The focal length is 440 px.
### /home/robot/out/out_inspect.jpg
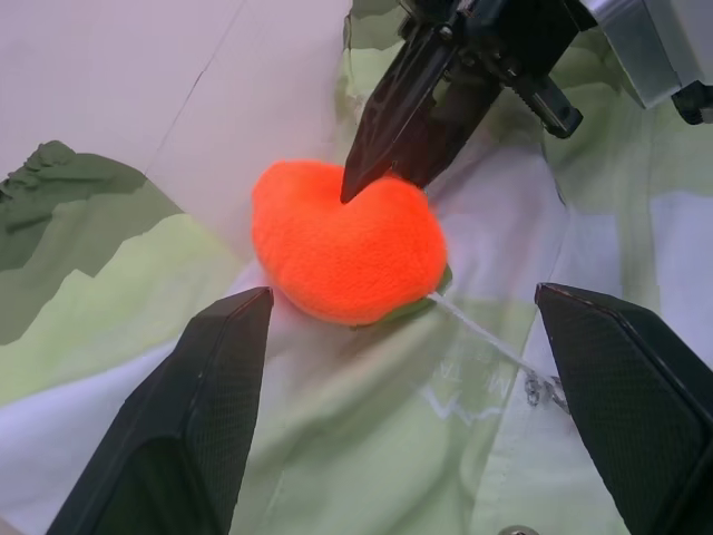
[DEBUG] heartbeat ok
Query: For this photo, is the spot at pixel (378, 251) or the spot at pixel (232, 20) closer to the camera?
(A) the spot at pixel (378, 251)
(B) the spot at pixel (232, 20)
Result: A
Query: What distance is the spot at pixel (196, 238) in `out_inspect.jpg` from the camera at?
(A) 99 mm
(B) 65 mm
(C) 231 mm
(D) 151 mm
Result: C
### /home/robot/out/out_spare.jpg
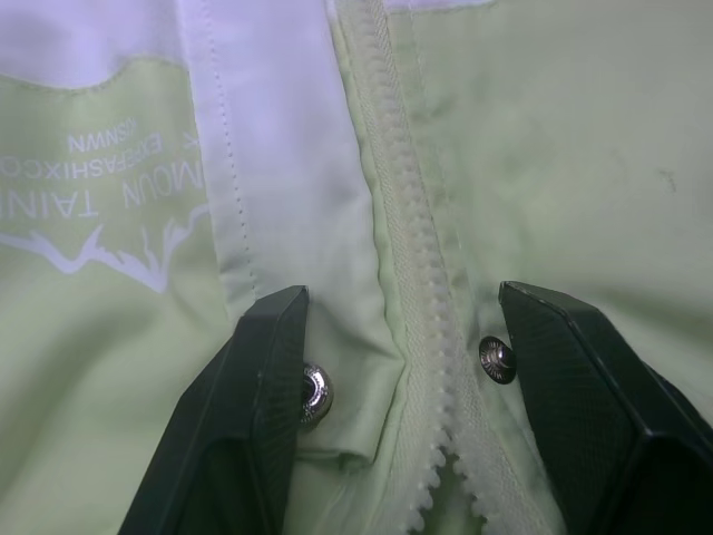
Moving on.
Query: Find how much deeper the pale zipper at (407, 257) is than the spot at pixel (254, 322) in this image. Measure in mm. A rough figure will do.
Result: 22 mm
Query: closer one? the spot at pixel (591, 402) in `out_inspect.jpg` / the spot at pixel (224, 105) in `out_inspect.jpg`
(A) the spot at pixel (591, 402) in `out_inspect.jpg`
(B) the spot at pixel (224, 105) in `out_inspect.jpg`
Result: A
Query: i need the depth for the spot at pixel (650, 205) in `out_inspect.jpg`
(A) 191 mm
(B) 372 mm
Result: A
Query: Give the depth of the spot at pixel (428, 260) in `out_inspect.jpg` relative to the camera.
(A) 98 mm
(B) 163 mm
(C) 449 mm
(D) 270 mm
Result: B
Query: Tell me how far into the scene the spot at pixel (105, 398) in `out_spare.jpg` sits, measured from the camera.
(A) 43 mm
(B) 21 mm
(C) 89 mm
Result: C
